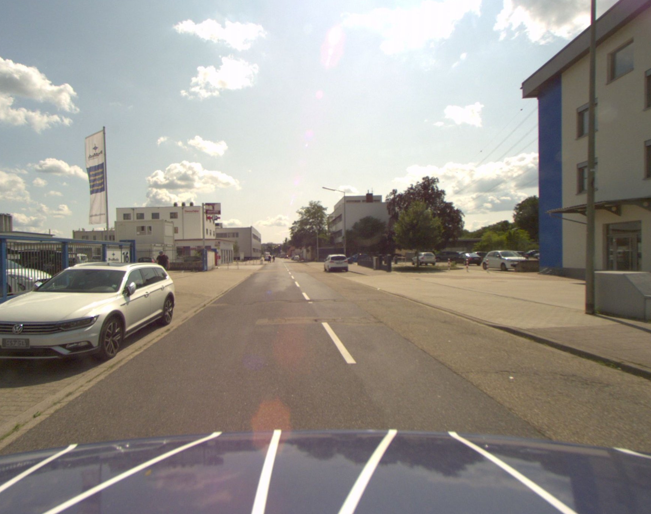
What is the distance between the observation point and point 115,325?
17.0 feet

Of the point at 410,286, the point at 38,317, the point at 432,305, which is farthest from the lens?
the point at 410,286

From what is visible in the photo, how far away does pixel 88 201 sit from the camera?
14.2m

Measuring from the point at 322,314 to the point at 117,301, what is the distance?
16.6 ft

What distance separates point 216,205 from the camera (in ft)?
113

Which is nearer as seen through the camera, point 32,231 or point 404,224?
point 404,224

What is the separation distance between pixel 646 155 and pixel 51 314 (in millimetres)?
22430

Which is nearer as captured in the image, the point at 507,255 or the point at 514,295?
the point at 514,295

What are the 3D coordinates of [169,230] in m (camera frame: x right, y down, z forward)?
(-17.68, -2.99, 36.19)

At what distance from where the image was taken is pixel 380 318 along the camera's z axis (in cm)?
853

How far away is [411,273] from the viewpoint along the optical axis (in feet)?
78.5

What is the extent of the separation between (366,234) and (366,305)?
198 feet

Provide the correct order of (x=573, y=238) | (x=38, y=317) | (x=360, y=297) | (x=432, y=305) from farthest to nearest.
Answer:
(x=573, y=238)
(x=360, y=297)
(x=432, y=305)
(x=38, y=317)

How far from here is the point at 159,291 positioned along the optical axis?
7282 millimetres

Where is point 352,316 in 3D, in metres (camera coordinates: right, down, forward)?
(0.60, 1.50, 8.76)

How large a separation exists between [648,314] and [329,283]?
12.0m

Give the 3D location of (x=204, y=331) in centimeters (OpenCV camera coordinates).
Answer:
(-282, 171, 747)

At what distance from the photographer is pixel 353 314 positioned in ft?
29.5

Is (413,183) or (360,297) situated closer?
(360,297)

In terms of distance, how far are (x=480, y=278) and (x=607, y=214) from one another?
6393mm

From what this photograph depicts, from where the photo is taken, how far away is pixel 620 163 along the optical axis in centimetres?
1830

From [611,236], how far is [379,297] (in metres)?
14.1

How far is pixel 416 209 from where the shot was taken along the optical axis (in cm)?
3028
